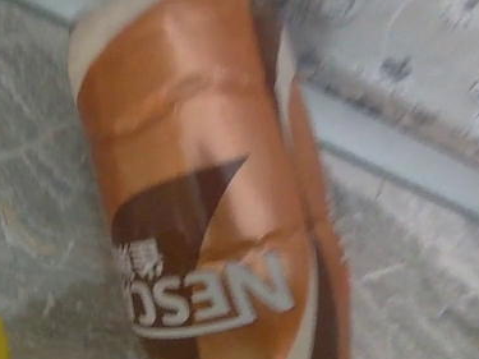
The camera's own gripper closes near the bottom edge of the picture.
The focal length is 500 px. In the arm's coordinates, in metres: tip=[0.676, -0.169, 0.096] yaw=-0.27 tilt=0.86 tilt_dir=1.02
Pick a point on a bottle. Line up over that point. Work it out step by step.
Bottle: pixel (207, 230)
Spot straight below the gripper: (231, 342)
Error right in the picture: about -0.007 m
Error up in the picture: about 0.022 m
Picture right, in the arm's axes = (cos(yaw), sin(yaw)) = (cos(-0.27), sin(-0.27)) = (0.964, -0.267)
Picture up, in the arm's axes = (-sin(yaw), cos(yaw)) = (0.267, 0.964)
Move = error right * picture right + error up * picture up = -0.007 * (0.964, -0.267) + 0.022 * (0.267, 0.964) = (-0.001, 0.023) m
Target = tip + move = (0.676, -0.169) + (-0.001, 0.023) = (0.675, -0.146) m
Distance to move = sqrt((-0.001)^2 + 0.023^2) = 0.023 m
Already lined up (within 0.02 m)? 0.023 >= 0.02, so no
